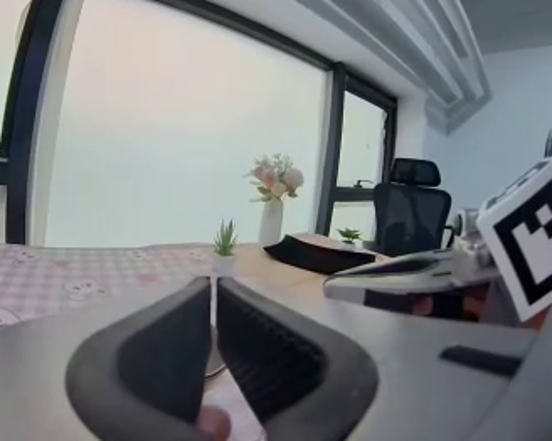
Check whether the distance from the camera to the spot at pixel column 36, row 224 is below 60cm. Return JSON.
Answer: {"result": false}
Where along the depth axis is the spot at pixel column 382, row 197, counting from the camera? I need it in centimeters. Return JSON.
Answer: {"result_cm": 174.3}
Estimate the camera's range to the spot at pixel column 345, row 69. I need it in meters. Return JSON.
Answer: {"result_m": 1.582}
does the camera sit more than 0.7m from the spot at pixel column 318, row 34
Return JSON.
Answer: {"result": true}
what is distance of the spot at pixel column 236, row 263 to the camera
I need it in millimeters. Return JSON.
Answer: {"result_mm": 751}
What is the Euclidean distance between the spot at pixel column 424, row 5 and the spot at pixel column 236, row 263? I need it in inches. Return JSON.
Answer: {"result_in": 66.4}
